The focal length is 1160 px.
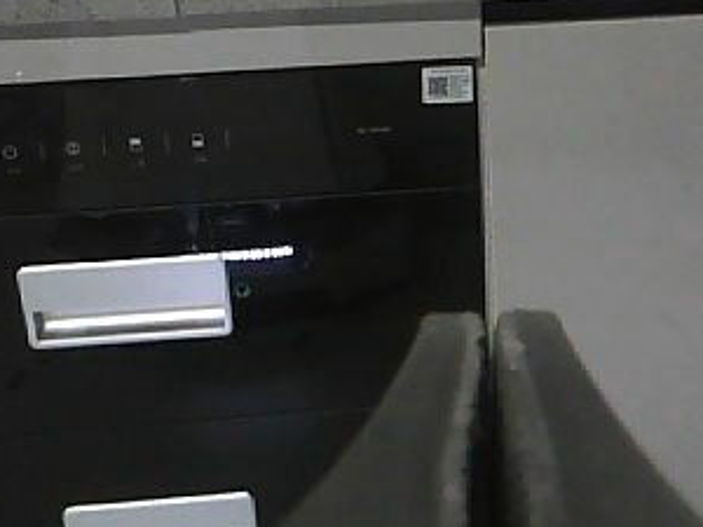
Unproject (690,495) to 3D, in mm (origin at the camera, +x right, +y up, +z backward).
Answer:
(313, -215, -1090)

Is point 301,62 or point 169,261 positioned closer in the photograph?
point 301,62

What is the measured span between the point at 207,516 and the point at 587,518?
3.486ft

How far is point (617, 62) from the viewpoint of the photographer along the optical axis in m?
0.887

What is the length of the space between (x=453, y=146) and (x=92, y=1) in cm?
29.6

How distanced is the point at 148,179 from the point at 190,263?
0.081m

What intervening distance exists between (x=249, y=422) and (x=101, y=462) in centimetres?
13.3

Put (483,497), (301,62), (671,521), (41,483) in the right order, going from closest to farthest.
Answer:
(671,521) < (483,497) < (301,62) < (41,483)

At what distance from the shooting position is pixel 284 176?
0.950 m

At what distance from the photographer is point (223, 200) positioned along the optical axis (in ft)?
3.157

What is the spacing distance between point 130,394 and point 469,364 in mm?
973

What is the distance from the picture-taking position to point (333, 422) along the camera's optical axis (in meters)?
1.064

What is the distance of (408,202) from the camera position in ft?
3.146

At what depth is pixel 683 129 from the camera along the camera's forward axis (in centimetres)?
91.2

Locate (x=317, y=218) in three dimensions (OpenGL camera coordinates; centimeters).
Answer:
(-2.8, 3.6, -96.8)

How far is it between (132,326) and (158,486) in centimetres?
16.4

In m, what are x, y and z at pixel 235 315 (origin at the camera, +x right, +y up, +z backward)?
(-0.096, -0.042, -1.013)

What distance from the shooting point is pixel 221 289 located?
1.002 meters

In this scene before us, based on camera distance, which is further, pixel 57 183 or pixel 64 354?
pixel 64 354

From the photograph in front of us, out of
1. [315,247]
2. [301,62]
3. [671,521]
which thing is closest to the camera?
[671,521]

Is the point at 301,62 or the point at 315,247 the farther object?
the point at 315,247

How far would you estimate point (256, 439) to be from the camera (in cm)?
107.3

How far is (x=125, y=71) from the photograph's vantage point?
908mm
